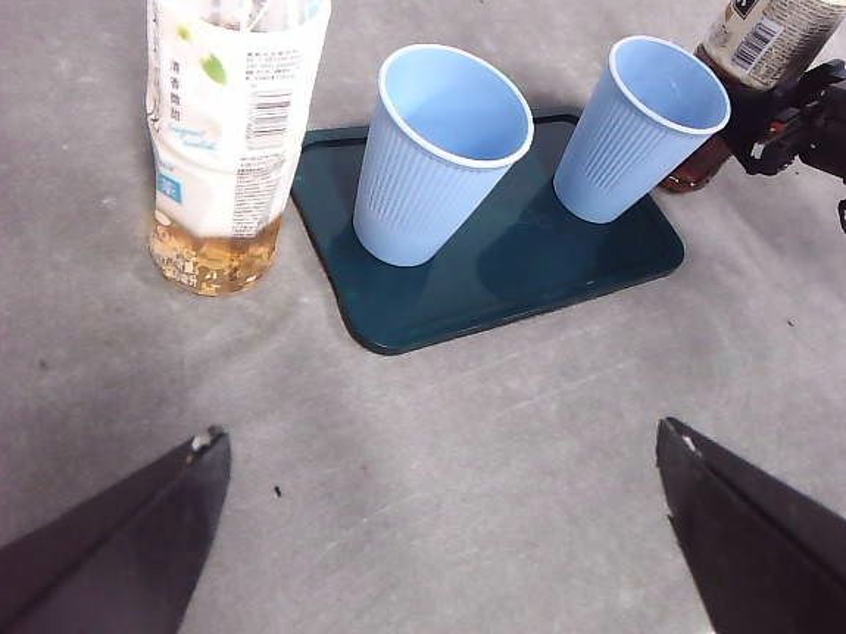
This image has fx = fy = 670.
[request] what's the forward distance to the tray at pixel (449, 303) from the fingertips along the gripper's axis
Report lengths in meters. Format: JSON
[reply] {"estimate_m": 0.264}
[request] Gripper pointing at the tray at pixel (449, 303) with under 0.034 m of offset from its axis? Format: JSON
[reply] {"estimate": false}
